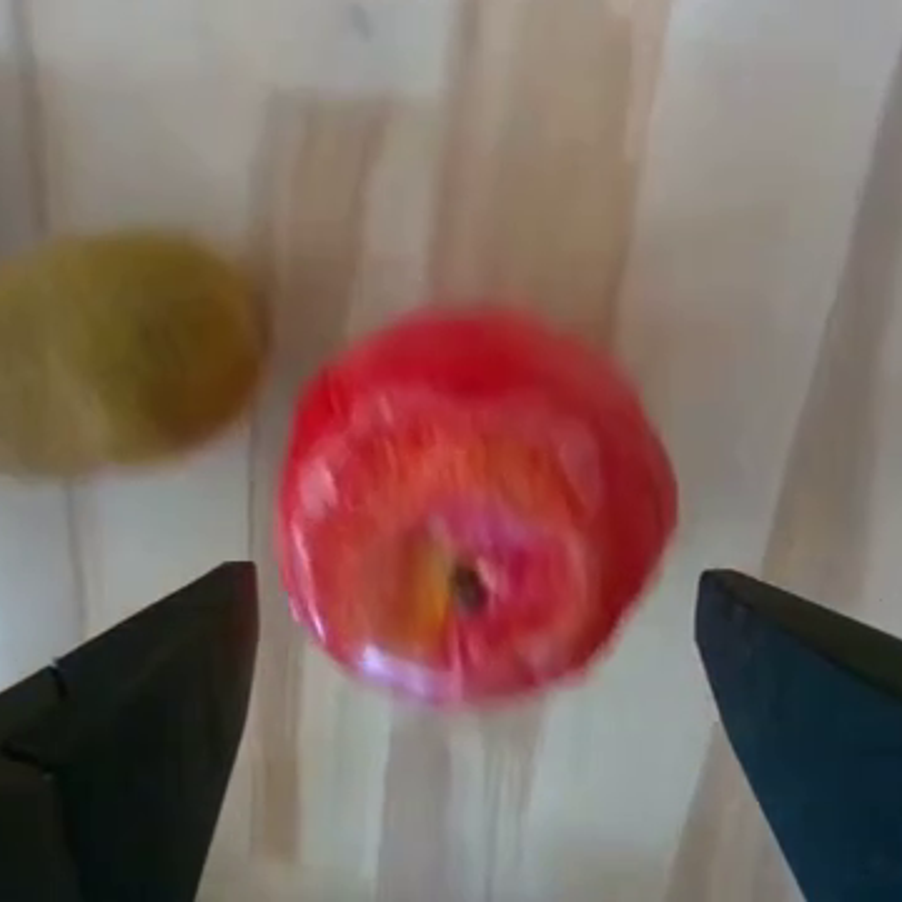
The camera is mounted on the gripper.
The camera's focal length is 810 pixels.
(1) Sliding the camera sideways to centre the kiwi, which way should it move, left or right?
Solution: Left
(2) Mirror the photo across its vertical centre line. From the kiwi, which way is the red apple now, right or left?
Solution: Left
